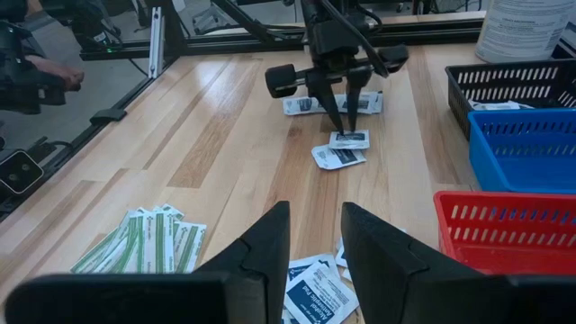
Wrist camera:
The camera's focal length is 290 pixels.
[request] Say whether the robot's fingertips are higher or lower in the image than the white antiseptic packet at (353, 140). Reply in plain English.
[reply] The robot's fingertips are lower in the image.
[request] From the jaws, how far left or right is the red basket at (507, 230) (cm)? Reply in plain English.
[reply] Relative to the jaws, the side-to-side position of the red basket is 16.7 cm right.
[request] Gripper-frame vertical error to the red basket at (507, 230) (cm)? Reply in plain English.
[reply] In gripper coordinates, the vertical correction needed to align with the red basket at (507, 230) is 7.9 cm down.
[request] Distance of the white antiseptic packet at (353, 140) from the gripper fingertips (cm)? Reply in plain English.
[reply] The white antiseptic packet at (353, 140) lies roughly 28.2 cm from the fingertips.
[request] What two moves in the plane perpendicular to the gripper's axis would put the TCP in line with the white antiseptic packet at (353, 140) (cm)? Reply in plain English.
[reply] To line the gripper up with the white antiseptic packet at (353, 140) in its own frame, it should move 7.3 cm right and 5.1 cm down.
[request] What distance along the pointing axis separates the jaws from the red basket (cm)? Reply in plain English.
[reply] The axial distance from the jaws to the red basket is 10.4 cm.
